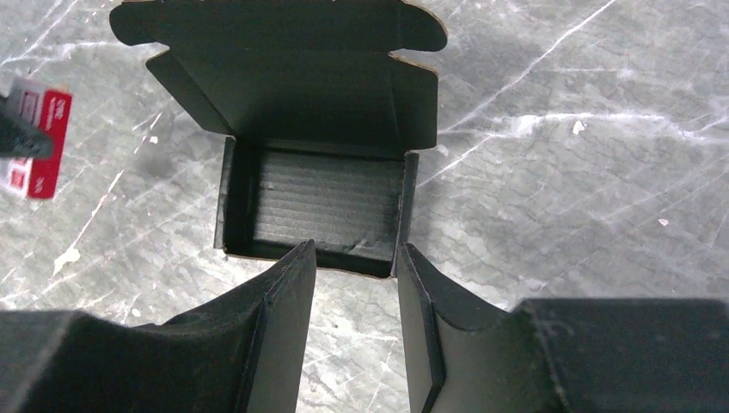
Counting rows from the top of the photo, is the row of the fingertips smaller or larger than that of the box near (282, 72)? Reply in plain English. The row number is larger for the fingertips.
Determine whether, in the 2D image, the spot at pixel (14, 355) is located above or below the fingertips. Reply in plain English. The spot at pixel (14, 355) appears below the fingertips in the 2D image.
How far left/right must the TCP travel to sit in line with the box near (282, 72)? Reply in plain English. Approximately 4.0 cm left.
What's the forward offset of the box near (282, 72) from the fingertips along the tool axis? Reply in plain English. 9.0 cm or so.
